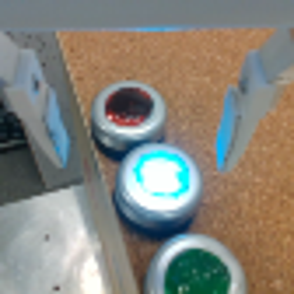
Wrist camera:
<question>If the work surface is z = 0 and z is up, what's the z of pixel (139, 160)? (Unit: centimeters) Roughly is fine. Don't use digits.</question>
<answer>Four centimetres</answer>
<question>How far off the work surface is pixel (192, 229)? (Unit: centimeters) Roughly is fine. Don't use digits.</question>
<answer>Zero centimetres</answer>
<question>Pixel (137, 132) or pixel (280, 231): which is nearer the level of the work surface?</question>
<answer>Pixel (280, 231)</answer>
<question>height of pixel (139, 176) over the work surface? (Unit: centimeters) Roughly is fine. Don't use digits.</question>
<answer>Four centimetres</answer>
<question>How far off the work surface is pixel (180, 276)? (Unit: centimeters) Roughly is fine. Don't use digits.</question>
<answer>Four centimetres</answer>
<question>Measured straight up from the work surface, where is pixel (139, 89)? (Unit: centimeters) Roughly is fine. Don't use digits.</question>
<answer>Four centimetres</answer>
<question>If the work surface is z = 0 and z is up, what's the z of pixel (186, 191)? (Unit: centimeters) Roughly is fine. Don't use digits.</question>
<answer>Four centimetres</answer>
